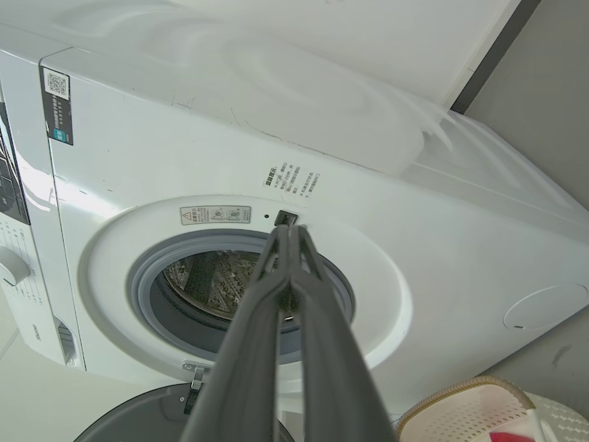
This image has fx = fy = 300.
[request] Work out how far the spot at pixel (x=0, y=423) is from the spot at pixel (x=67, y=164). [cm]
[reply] 134.0
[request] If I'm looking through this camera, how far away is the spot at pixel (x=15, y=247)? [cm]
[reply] 38.1
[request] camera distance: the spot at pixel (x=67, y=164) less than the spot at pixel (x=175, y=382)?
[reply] Yes
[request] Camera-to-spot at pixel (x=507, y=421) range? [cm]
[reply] 49.9
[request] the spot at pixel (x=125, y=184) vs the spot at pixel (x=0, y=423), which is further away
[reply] spot at pixel (x=0, y=423)
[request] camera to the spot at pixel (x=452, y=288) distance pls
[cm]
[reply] 40.3
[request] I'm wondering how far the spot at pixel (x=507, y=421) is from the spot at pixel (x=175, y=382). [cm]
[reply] 60.5
